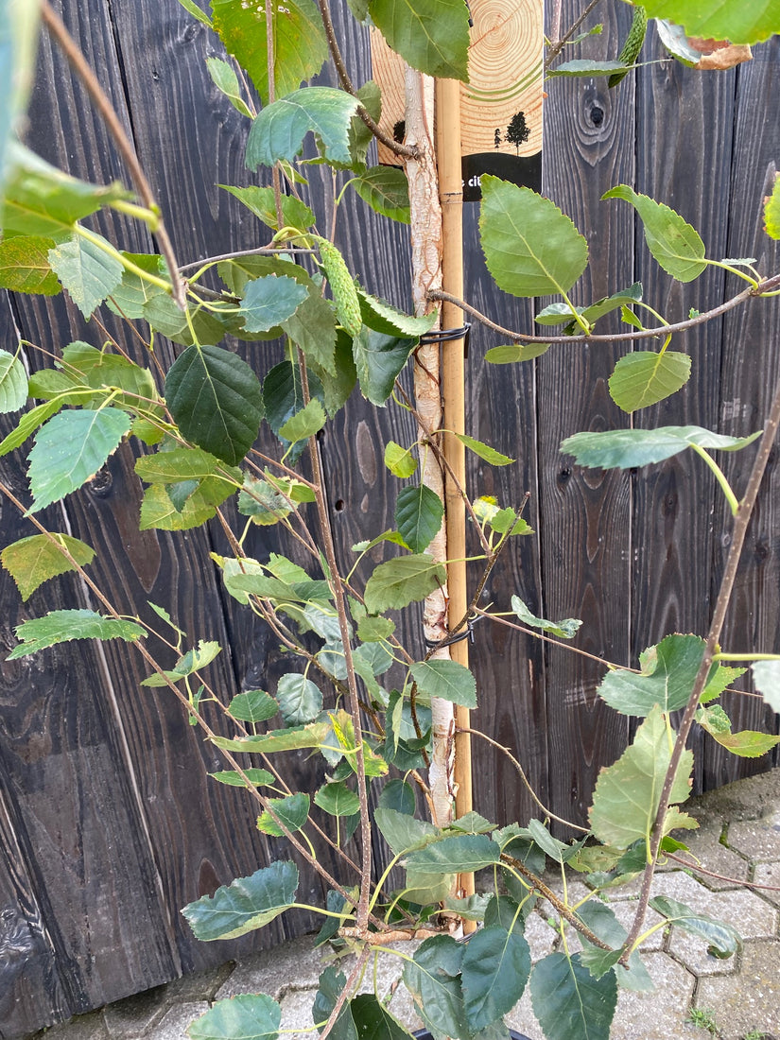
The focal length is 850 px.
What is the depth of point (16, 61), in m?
0.217
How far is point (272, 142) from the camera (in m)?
0.470
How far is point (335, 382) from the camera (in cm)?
60.1
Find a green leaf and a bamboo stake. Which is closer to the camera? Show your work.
Green leaf: at (644, 445), depth ≈ 40.3 cm
Bamboo stake: at (455, 416), depth ≈ 67.1 cm
Comparison: 40.3 < 67.1
Answer: green leaf
